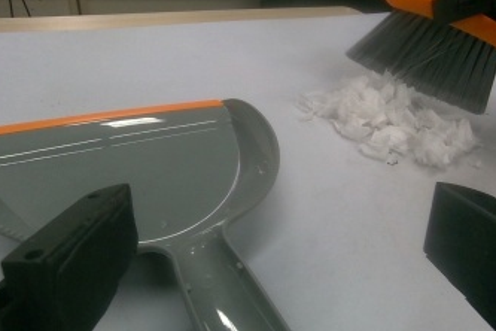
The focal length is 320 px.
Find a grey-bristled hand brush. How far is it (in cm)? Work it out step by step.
Location: (443, 57)
Opposite edges: (381, 22), (494, 72)
Size in the image = sqrt((494 - 381)^2 + (72 - 22)^2) = 124 px
Real size ≈ 10.7 cm
Distance from the camera = focal length * real size / size in the image = 320 * 10.7 / 124 = 27.6 cm
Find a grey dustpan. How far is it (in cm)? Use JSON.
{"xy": [192, 152], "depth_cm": 22.9}
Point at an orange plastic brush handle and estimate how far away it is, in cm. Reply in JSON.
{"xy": [480, 26], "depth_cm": 26.9}
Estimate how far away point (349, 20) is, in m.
0.56
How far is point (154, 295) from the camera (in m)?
0.15
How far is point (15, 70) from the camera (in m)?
0.27
